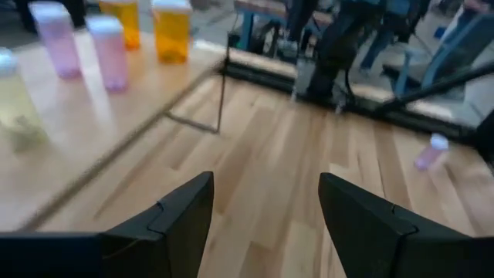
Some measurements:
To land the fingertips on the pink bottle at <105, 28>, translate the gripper fourteen centimetres to the left, seven centimetres up and fourteen centimetres forward.
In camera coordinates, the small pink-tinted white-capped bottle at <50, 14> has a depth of twenty-two centimetres.
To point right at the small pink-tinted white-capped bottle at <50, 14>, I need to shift nineteen centimetres to the left and nine centimetres up.
